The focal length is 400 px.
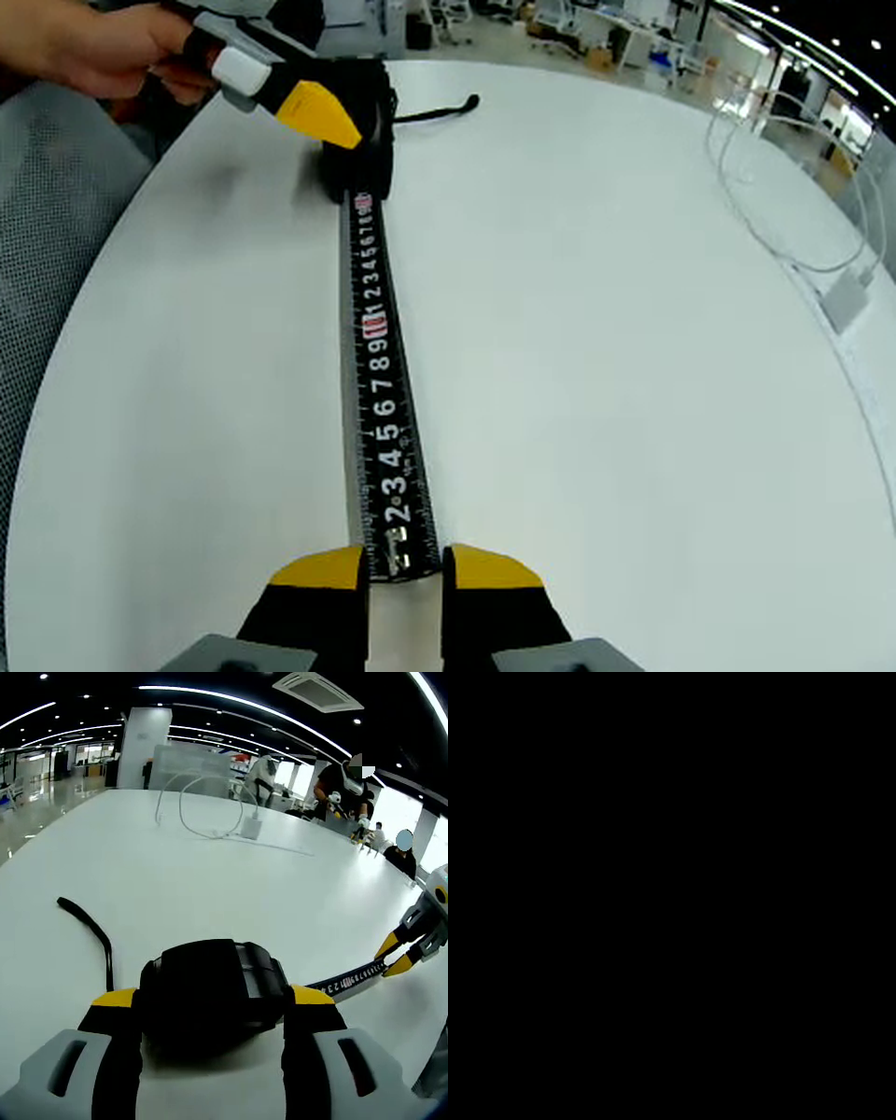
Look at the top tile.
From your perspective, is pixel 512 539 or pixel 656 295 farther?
pixel 656 295

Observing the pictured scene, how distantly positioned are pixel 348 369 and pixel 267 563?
0.284 ft

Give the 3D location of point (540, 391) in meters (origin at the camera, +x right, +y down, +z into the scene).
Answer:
(0.042, 0.025, 0.175)

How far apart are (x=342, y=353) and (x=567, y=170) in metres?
0.24

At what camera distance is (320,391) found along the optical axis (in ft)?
0.54

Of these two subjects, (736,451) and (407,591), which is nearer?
(407,591)

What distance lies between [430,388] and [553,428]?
5.6 cm

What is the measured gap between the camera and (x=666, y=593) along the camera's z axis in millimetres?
124

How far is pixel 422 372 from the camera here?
0.17m

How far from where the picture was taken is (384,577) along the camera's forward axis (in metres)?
0.10

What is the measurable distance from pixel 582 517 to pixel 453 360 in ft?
0.29

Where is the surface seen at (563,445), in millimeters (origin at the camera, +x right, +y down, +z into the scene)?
(50, 46, 161)

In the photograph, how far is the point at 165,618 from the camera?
0.310ft

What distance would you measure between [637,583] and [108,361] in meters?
0.27

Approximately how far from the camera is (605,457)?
0.521 feet

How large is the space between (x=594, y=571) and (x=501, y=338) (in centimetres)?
11.3

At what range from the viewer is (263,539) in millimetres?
123

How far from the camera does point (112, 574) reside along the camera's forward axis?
0.10 meters

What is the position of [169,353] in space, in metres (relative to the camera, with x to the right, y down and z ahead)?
(-0.138, 0.008, 0.164)

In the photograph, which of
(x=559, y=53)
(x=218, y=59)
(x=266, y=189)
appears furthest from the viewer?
(x=559, y=53)

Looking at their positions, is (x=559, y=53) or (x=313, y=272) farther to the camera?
(x=559, y=53)

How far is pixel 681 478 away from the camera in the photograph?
0.509ft

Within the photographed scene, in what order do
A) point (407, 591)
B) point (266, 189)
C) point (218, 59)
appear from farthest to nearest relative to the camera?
point (266, 189)
point (218, 59)
point (407, 591)
